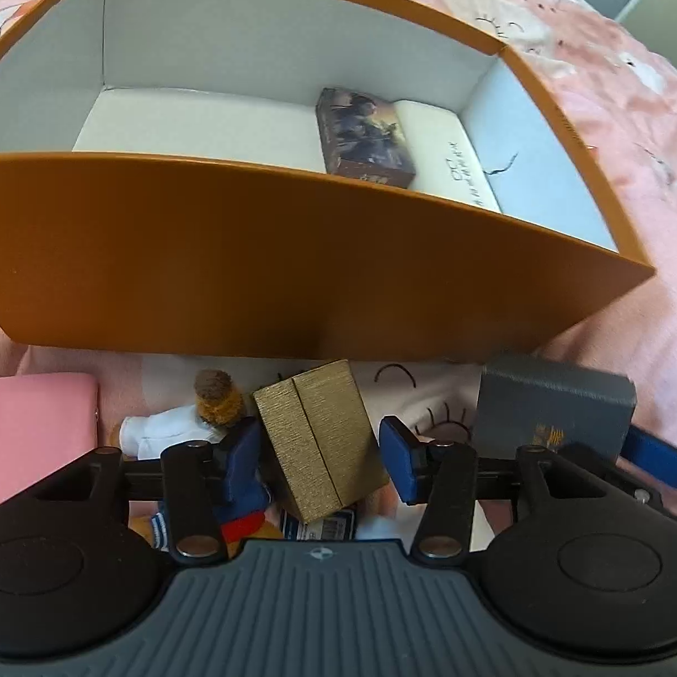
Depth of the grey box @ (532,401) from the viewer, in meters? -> 0.167
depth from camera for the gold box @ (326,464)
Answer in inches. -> 6.4
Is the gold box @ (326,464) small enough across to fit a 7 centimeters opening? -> Yes.
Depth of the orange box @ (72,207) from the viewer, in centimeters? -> 9.5
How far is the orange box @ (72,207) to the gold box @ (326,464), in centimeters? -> 13.2
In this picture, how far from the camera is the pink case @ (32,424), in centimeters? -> 14.9
